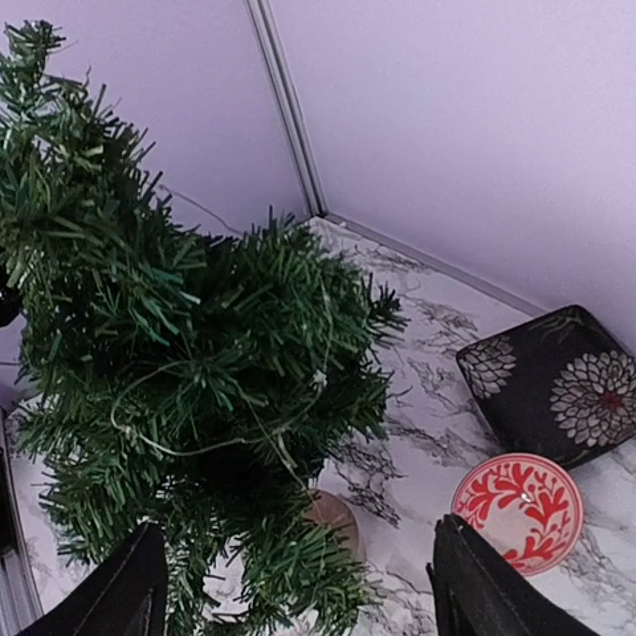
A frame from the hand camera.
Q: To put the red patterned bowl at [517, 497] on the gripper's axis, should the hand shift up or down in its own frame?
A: down
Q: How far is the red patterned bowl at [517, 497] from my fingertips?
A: 35.9 cm
